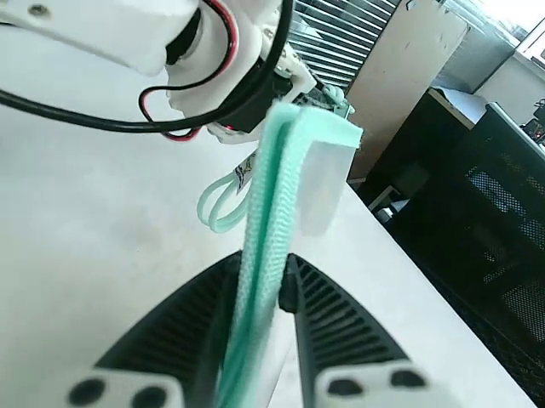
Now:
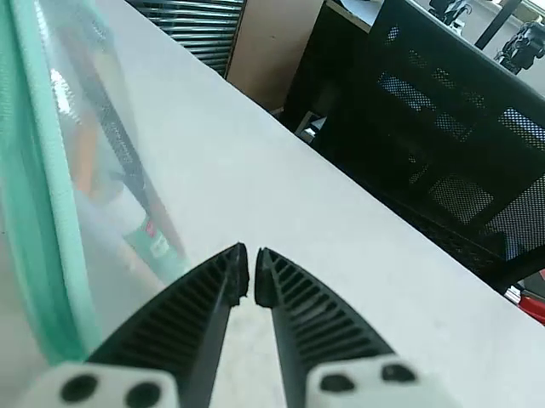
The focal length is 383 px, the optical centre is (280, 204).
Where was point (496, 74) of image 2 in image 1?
out of view
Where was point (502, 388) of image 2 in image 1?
out of view
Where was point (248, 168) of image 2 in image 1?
[327, 238]
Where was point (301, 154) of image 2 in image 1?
[376, 235]
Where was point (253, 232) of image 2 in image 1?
hidden
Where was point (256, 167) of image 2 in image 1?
[334, 239]
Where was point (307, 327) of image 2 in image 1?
on the gripper
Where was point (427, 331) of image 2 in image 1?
out of view
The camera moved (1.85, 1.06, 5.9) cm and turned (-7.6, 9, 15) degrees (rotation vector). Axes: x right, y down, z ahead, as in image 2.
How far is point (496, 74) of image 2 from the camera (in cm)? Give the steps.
Same point in image 1: out of view, so can't triangulate
Estimated depth ≈ 58.0 cm
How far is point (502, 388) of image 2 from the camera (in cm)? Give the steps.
Same point in image 1: out of view, so can't triangulate
Estimated depth ≈ 33.9 cm
